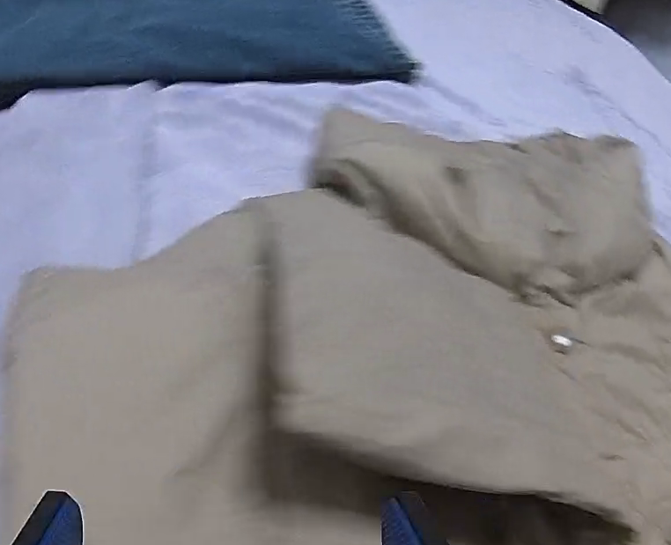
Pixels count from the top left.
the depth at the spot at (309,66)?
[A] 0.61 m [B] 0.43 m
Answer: B
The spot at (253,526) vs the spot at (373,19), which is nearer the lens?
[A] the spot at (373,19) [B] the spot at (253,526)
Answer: B
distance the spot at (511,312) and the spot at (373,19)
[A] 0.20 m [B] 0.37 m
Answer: B
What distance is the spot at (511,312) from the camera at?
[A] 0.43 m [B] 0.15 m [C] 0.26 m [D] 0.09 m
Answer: C
